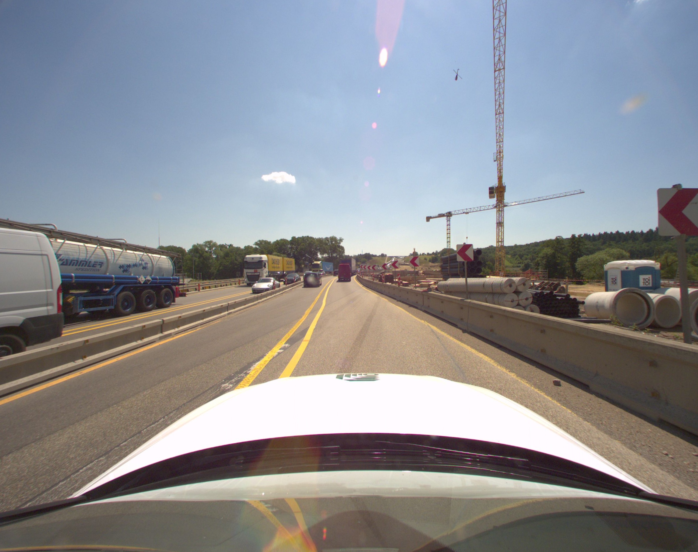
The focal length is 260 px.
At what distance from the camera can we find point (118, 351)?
210 inches

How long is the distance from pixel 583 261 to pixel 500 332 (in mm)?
88953

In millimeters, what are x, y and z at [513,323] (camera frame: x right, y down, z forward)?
(3047, 917, 4981)

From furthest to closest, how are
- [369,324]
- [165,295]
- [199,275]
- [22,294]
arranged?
[199,275], [165,295], [369,324], [22,294]

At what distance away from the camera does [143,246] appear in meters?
13.0

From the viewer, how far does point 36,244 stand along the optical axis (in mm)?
4931

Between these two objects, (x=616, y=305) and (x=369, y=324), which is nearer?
(x=369, y=324)

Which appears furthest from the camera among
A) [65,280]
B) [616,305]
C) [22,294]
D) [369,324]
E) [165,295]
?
[165,295]

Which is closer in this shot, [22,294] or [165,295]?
[22,294]

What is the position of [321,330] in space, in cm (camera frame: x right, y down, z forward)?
(-90, 153, 725)

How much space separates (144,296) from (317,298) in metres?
8.87

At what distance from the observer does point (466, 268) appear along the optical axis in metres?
14.9

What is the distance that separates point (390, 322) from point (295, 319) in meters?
3.30

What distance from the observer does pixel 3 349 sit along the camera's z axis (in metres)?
4.37

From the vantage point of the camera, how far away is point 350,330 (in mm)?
7082

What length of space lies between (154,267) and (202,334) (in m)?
8.77

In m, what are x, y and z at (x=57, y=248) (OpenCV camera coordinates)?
(-5.99, -0.52, 5.27)

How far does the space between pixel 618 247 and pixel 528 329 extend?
305 ft

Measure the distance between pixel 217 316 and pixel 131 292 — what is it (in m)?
4.73

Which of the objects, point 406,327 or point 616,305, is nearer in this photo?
point 406,327

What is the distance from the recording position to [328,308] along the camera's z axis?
39.0 ft

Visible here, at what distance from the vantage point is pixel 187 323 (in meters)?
7.90

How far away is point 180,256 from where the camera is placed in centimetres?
1506
